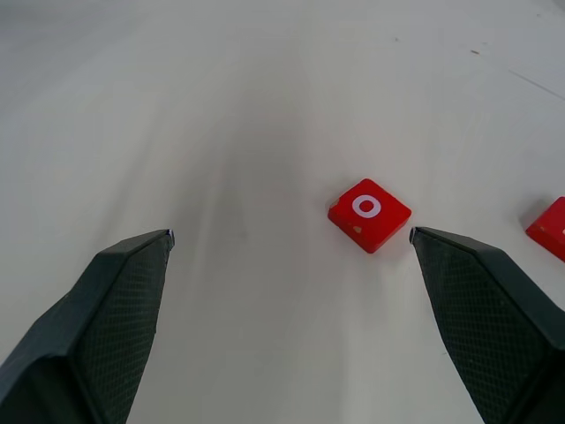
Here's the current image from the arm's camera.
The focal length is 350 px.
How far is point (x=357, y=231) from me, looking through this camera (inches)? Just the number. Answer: 7
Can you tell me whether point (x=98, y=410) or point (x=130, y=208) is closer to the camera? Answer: point (x=98, y=410)
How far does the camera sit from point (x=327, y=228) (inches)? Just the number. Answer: 7
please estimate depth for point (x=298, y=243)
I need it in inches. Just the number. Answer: 7
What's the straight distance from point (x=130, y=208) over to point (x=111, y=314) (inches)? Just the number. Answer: 5
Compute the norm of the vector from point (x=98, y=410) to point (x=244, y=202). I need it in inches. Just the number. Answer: 5
